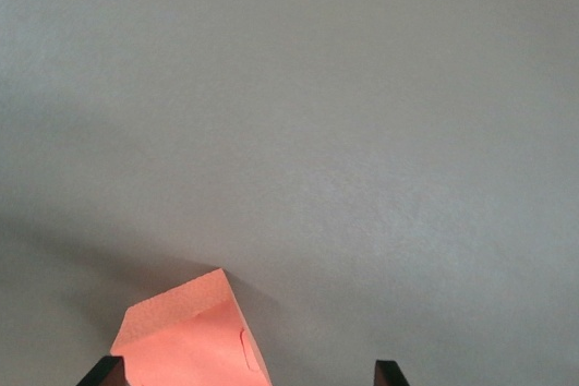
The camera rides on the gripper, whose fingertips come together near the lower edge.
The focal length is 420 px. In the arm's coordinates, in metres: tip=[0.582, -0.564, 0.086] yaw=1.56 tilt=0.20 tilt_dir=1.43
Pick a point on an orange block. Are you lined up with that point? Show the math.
Orange block: pixel (197, 366)
Where the gripper would land: (241, 350)
Gap right in the image: about -0.020 m
Gap up in the image: about -0.005 m
Image right, in the arm's axes = (cos(yaw), sin(yaw)) = (cos(1.56), sin(1.56)) = (0.011, 1.000)
Image up, in the arm's axes = (-sin(yaw), cos(yaw)) = (-1.000, 0.011)
Move = gap right * image right + gap up * image up = -0.020 * (0.011, 1.000) + (-0.005) * (-1.000, 0.011) = (0.005, -0.020) m
Target = tip + move = (0.582, -0.564) + (0.005, -0.020) = (0.587, -0.584) m
Distance to move = sqrt(0.005^2 + (-0.020)^2) = 0.021 m
Lined up (within 0.02 m)? 0.021 >= 0.02, so no
